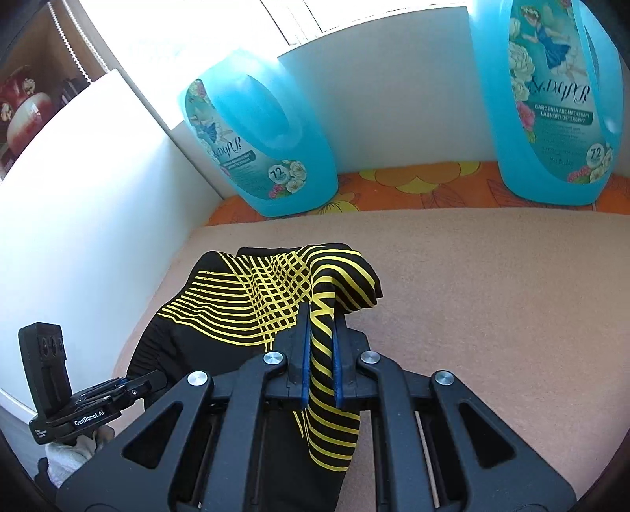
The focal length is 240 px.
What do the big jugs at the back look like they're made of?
They look like they're made of plastic.
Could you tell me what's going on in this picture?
A black gripper is pinching a black fabric item with yellow stripes over a beige surface, with two blue bottles standing near a window behind it.
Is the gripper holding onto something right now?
Yes, its jaws are closed on a piece of fabric.
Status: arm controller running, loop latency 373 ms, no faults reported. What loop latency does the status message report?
373 ms
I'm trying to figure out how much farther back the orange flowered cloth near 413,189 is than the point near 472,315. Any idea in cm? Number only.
10.5
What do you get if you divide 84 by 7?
It's 12.
